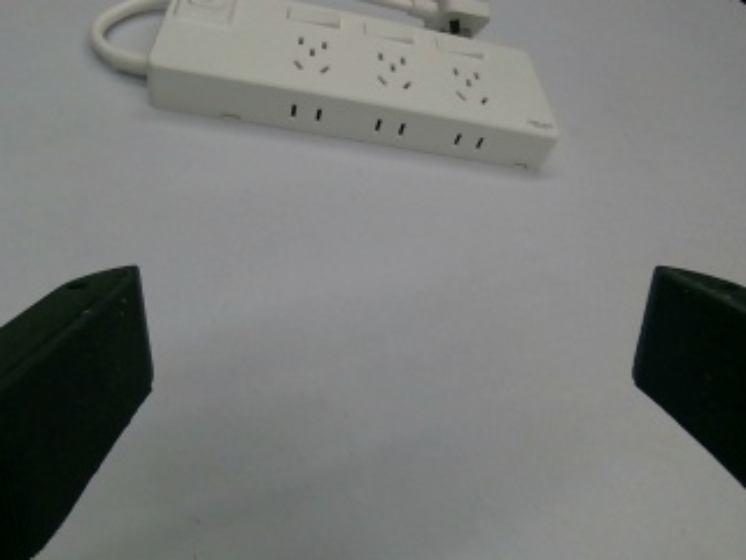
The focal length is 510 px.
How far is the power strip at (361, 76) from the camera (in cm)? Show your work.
True size ≈ 20.8 cm
Edges: (154, 42), (547, 108)
Size in pixels = √((547 − 154)² + (108 − 42)²) = 399 px
Depth = focal length × true size / size in pixels = 510 × 20.8 / 399 = 26.6 cm
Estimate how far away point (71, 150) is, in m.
0.22
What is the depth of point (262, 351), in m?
0.19
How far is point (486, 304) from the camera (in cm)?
22.4
